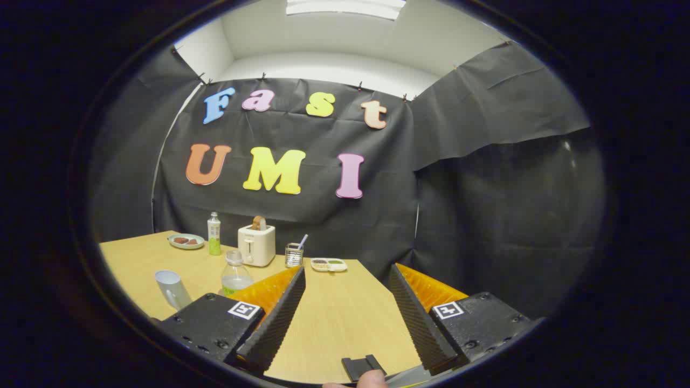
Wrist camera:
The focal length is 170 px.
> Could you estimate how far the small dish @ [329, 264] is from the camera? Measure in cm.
70.8 centimeters
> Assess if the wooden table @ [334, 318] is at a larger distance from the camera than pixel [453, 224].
Nope
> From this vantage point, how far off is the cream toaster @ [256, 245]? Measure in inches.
23.2 inches
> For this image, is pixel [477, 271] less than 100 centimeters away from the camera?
Yep
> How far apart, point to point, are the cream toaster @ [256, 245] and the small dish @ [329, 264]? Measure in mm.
325 millimeters
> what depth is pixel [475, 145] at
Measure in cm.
57.7 centimeters
